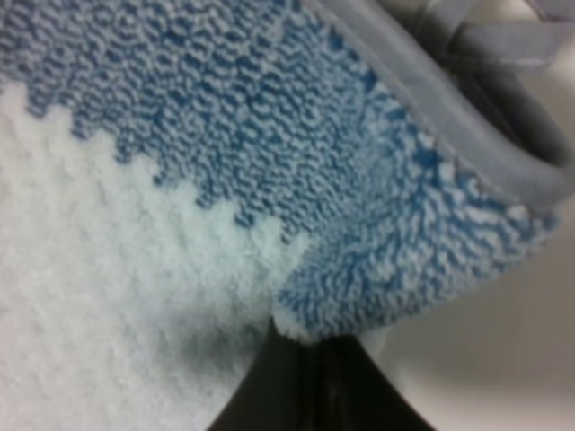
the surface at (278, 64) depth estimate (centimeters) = 9.6
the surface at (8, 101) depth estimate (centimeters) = 10.2
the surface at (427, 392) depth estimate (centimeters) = 13.6
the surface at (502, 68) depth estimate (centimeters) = 10.1
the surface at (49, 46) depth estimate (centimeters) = 9.8
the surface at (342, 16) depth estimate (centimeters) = 9.0
